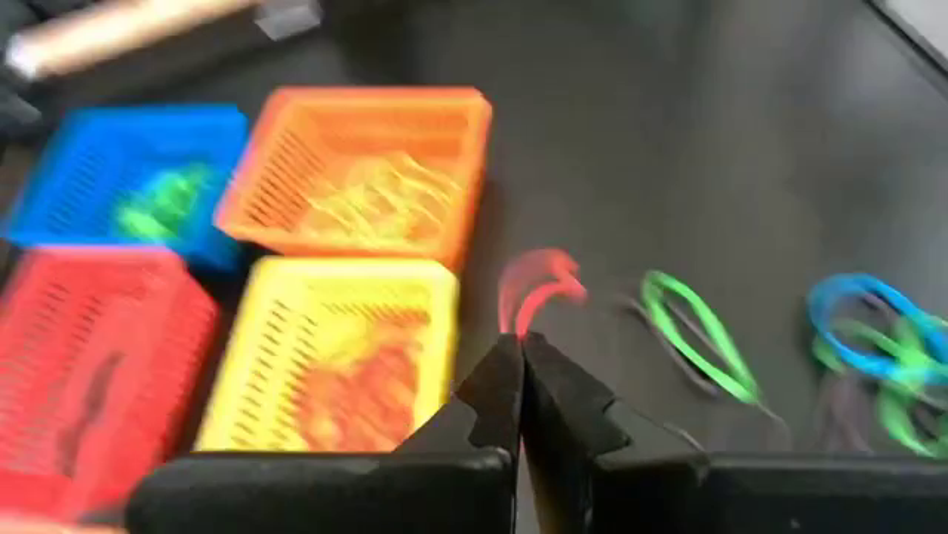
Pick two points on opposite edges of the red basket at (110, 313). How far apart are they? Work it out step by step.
Real span ≈ 15.4 cm
Opposite edges: (108, 249), (108, 505)
Span in pixels = 505 - 249 = 256 px
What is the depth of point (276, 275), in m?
0.276
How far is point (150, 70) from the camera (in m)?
0.469
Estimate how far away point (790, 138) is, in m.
0.309
